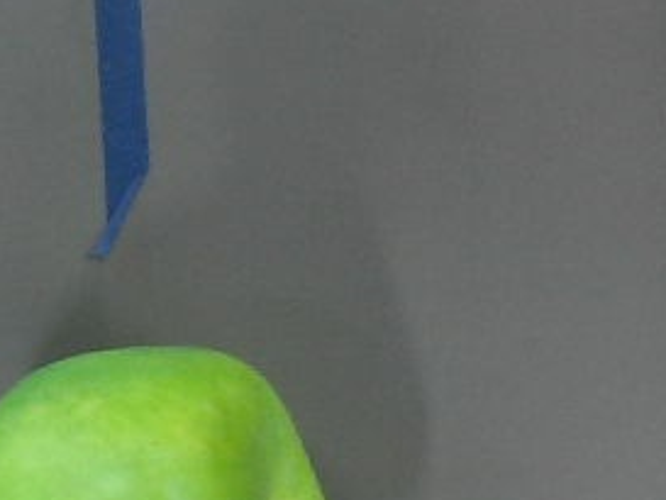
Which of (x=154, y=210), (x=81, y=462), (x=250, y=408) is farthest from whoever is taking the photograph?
(x=154, y=210)

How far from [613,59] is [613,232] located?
3.6cm

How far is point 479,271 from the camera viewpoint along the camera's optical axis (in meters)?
0.24

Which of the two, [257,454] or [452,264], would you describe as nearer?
[257,454]

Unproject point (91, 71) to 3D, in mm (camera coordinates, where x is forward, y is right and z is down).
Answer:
(240, -52, -39)

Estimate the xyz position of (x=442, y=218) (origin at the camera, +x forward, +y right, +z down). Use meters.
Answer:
(0.243, 0.023, -0.007)

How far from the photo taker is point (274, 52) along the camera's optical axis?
0.792 feet

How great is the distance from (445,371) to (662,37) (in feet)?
0.27

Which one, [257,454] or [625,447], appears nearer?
[257,454]

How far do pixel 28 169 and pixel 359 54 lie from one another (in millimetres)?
75

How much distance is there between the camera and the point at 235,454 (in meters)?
0.19

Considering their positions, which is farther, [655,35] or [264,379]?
[655,35]

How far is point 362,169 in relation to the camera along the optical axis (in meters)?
0.24

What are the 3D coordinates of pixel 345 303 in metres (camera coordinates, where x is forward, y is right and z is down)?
(0.242, 0.002, 0.011)

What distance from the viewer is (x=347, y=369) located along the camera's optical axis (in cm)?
24.2

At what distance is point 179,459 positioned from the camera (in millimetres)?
184

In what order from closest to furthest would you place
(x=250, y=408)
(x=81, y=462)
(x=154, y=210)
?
(x=81, y=462)
(x=250, y=408)
(x=154, y=210)

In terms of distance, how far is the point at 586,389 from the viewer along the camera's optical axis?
0.24 m

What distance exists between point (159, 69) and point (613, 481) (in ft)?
0.42

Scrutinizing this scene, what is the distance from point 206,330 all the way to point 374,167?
0.05m

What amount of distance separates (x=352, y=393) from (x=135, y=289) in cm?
5.1

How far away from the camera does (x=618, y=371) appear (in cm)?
24.4

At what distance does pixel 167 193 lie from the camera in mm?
240
